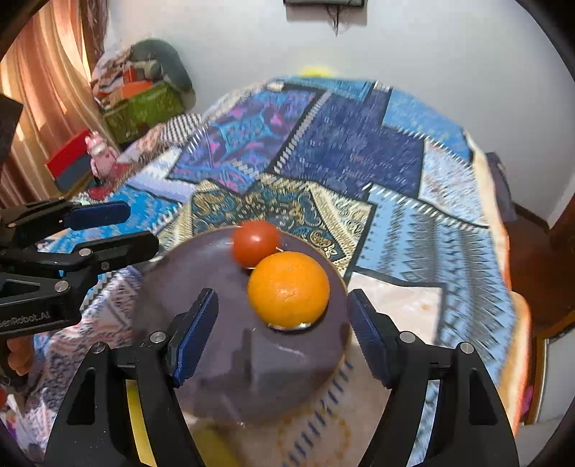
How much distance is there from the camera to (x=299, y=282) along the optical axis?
0.522 ft

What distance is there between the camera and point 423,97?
0.829 meters

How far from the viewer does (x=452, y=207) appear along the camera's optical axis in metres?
0.246

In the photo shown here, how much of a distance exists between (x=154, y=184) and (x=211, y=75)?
123.3 centimetres

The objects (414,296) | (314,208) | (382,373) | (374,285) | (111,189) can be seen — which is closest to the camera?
(382,373)

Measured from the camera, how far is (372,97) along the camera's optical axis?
0.381m

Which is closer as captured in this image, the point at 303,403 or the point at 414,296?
the point at 303,403

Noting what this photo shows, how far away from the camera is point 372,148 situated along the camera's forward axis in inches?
12.06

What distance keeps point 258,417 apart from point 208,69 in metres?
1.609

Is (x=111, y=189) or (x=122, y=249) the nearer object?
(x=122, y=249)

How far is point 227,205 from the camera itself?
283 mm

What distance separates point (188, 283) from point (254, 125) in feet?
1.010

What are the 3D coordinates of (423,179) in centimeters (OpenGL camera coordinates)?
(20.6, 8.6, -26.8)

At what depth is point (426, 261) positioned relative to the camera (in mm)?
195

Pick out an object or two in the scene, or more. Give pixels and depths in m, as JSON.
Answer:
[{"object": "plate", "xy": [216, 341], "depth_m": 0.171}, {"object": "red fruit", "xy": [255, 243], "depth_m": 0.195}, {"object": "orange", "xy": [288, 290], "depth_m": 0.157}]

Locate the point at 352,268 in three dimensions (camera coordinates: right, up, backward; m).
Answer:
(0.069, -0.030, -0.207)

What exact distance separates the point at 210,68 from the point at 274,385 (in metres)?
1.582

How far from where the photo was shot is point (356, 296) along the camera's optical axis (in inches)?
4.07
